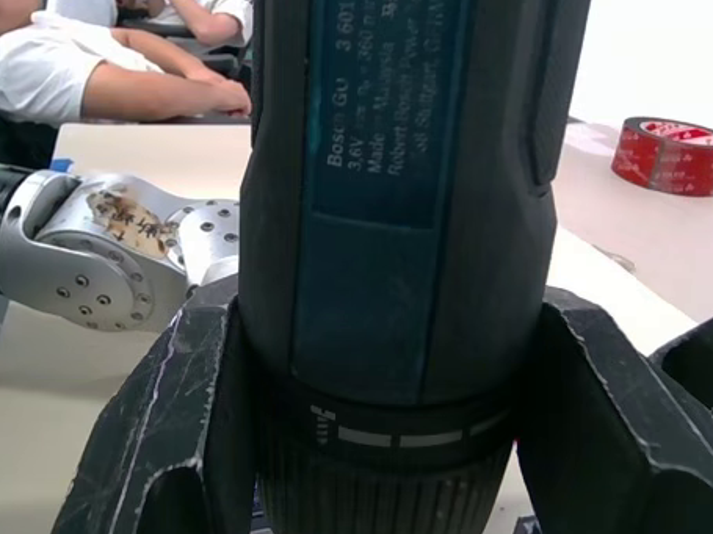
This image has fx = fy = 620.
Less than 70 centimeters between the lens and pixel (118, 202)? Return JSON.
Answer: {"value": true}
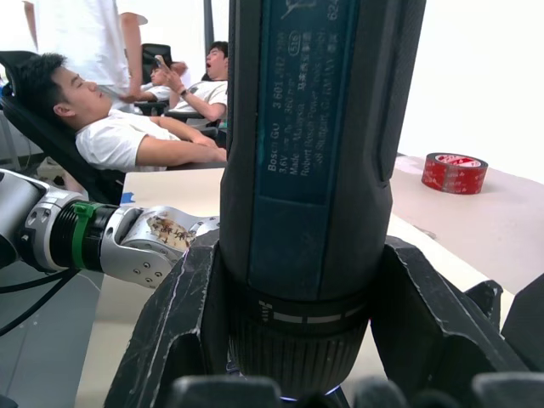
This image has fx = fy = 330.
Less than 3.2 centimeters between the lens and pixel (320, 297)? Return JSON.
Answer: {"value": false}
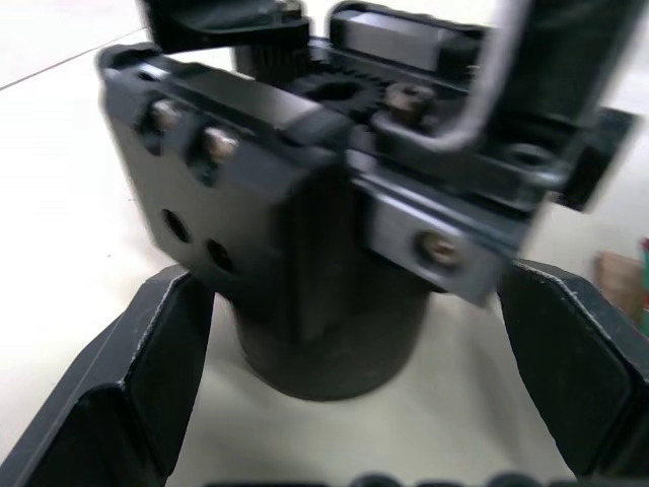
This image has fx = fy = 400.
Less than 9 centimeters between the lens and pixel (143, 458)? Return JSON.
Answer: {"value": true}
